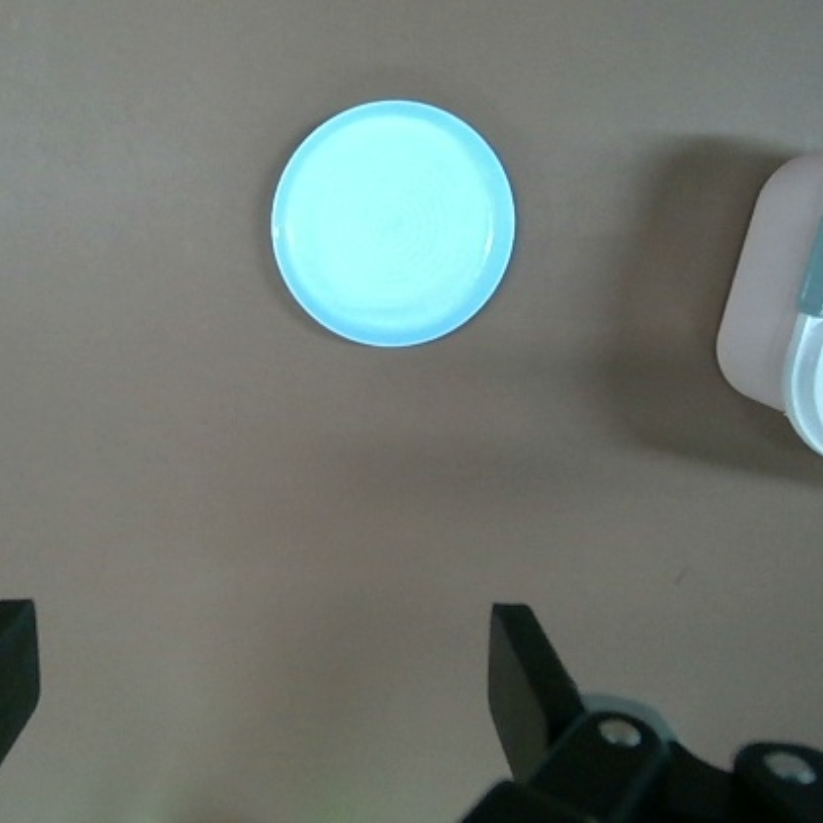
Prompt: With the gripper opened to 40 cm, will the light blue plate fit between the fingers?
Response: Yes

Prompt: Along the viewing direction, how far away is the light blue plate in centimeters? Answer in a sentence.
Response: That's 59.7 cm.

